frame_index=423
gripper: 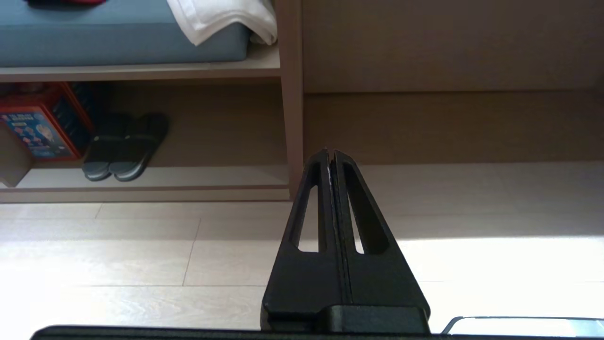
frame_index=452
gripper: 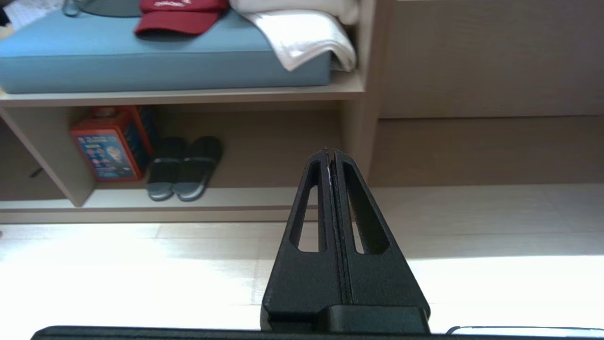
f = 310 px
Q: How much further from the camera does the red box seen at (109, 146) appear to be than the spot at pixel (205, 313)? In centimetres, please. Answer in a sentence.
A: From the viewpoint, the red box seen at (109, 146) is farther than the spot at pixel (205, 313) by approximately 13.5 cm.
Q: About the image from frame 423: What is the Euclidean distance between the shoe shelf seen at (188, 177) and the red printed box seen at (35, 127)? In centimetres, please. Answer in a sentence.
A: Taking depth into account, the shoe shelf seen at (188, 177) and the red printed box seen at (35, 127) are 43.4 cm apart.
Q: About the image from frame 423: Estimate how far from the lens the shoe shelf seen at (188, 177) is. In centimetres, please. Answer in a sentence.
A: The depth of the shoe shelf seen at (188, 177) is 88.0 cm.
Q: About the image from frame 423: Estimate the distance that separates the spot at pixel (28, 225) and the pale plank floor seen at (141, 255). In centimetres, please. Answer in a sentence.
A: The straight-line distance between the spot at pixel (28, 225) and the pale plank floor seen at (141, 255) is 37.5 cm.
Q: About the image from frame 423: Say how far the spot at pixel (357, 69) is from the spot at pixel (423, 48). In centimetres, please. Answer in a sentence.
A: Going straight from the spot at pixel (357, 69) to the spot at pixel (423, 48) covers 23.9 cm.
